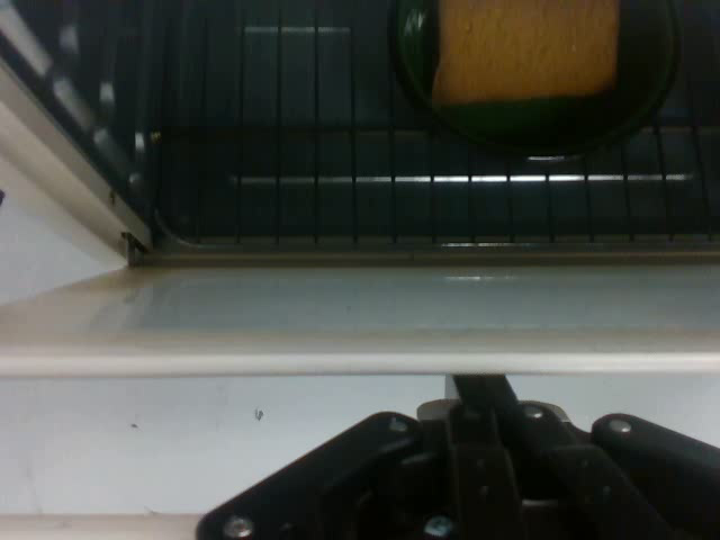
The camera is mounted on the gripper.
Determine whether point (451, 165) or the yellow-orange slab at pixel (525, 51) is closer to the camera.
yellow-orange slab at pixel (525, 51)
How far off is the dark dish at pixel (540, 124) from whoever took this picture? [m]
0.387
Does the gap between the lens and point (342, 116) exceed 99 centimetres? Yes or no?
no
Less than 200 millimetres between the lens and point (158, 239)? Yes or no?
no
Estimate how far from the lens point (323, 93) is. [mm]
444
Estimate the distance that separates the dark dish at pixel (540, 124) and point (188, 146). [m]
0.212
